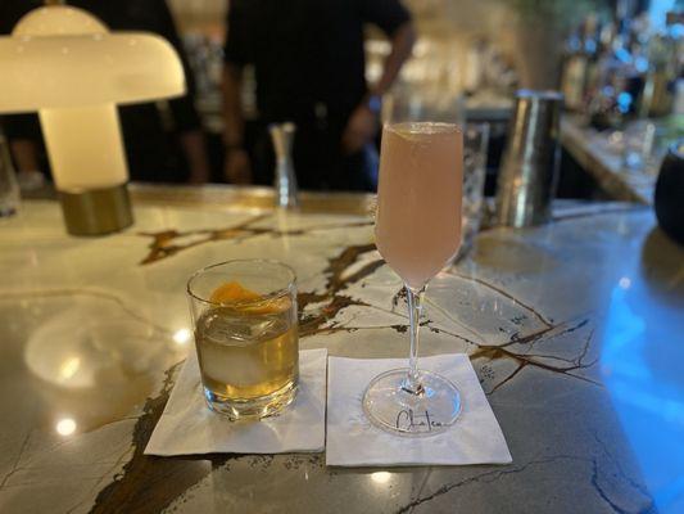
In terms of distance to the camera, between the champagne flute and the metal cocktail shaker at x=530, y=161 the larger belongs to the metal cocktail shaker.
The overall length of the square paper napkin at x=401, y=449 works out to 0.125 m.
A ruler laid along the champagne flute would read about 0.229 m.
